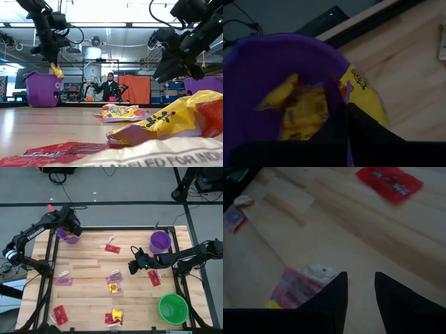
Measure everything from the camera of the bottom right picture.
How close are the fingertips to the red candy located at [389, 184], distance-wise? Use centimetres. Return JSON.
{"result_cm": 19.4}
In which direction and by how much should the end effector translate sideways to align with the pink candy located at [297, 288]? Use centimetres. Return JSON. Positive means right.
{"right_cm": -9.1}
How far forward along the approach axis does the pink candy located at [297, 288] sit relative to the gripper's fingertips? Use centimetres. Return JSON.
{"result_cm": 10.7}
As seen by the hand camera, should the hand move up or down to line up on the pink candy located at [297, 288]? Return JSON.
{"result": "down"}
